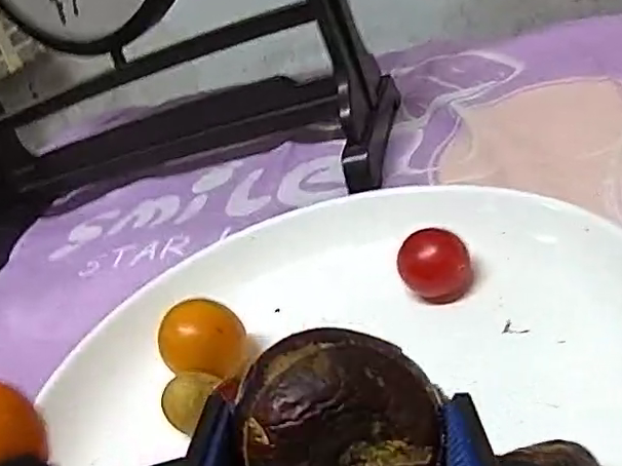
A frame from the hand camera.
If both were the same real size, which would look bigger in the photo: the lone red tomato near 432,263 or the dark wrinkled passion fruit near 338,440?
=> the dark wrinkled passion fruit
Would tapping the plate near 610,322 from the right move it closer to the middle of the image?
=> yes
If the yellow-orange tomato near 201,340 is struck on the side facing toward the dark wrinkled passion fruit near 338,440, which way does it get knocked from the camera's view, right or left?
=> left
Suppose the wrist-camera picture is spun 180 degrees. Of the yellow-orange tomato near 201,340 or the lone red tomato near 432,263, which ends up closer to the image's top?
=> the yellow-orange tomato
In an unmirrored copy of the camera image, which side of the yellow-orange tomato near 201,340 would the lone red tomato near 432,263 appear on: left or right?
=> right
